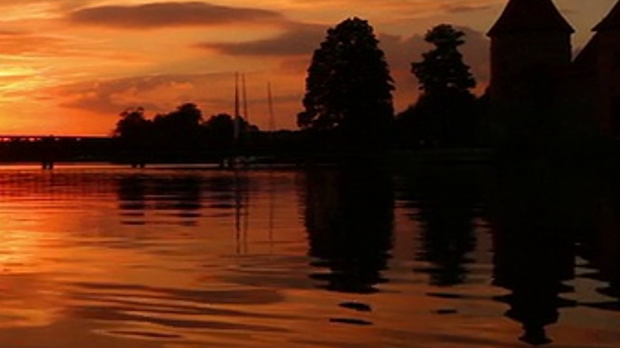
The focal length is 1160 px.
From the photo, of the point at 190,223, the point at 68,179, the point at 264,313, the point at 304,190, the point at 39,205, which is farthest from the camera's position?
the point at 68,179

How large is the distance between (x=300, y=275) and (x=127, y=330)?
5352 millimetres

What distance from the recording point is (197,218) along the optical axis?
102 feet

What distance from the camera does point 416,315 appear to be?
12.8 metres

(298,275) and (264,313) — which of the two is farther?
(298,275)

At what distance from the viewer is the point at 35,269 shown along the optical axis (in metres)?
17.8

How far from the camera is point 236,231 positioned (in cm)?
2582

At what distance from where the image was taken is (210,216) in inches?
1247

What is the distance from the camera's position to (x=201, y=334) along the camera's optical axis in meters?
11.6

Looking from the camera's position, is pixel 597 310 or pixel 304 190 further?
pixel 304 190

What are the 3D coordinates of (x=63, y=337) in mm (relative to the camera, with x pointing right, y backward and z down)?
(-2406, -11383, 1596)

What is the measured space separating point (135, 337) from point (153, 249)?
9952mm

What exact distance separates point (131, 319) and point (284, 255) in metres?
7.52

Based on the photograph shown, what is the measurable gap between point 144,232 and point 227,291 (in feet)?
35.3

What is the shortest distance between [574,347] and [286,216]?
20.6m

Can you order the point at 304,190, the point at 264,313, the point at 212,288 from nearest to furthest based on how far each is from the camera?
the point at 264,313, the point at 212,288, the point at 304,190

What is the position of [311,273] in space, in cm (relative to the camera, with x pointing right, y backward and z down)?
(3, -1718, 146)

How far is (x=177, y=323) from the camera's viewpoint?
1235cm

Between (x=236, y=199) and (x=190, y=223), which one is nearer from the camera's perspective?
(x=190, y=223)

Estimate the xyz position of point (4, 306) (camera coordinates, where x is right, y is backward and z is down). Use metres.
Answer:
(-3.57, -13.61, 1.55)

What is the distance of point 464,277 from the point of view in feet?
53.8

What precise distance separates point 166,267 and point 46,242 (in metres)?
6.24

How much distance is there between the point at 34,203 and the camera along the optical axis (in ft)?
136
